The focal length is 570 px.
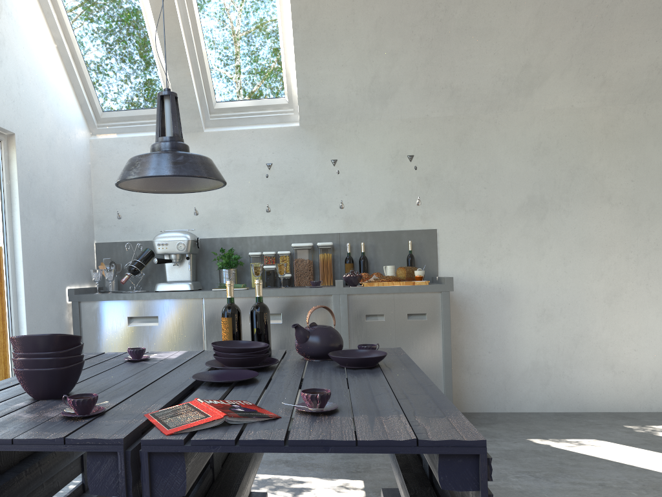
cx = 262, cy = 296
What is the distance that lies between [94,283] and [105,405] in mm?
3332

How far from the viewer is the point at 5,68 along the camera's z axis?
11.8 feet

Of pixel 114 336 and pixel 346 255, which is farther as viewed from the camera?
pixel 346 255

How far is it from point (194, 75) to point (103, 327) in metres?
2.09

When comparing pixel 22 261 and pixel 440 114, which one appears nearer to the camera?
pixel 22 261

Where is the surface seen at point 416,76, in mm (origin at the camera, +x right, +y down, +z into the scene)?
(1175, -1649, 4228)

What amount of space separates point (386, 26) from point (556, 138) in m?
1.60

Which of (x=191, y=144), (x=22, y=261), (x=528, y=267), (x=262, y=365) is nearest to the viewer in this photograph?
(x=262, y=365)

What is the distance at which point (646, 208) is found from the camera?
431 centimetres

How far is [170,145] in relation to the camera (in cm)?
212

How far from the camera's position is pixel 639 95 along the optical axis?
4238mm

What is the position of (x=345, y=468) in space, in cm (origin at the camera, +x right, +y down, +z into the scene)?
(49, 102, 334)

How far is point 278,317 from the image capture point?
418 centimetres

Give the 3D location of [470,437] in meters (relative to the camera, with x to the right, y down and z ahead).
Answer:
(0.46, 0.31, 1.24)

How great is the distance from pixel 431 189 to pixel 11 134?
310 centimetres

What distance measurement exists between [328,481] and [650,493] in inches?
63.5

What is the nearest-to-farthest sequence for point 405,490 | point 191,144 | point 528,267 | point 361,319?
1. point 405,490
2. point 361,319
3. point 528,267
4. point 191,144

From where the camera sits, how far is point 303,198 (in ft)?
15.2

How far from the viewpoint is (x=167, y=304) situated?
4.25 meters

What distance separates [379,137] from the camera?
4536 mm

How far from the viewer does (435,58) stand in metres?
4.12

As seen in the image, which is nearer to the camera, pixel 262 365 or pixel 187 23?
pixel 262 365

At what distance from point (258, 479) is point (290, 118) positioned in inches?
114
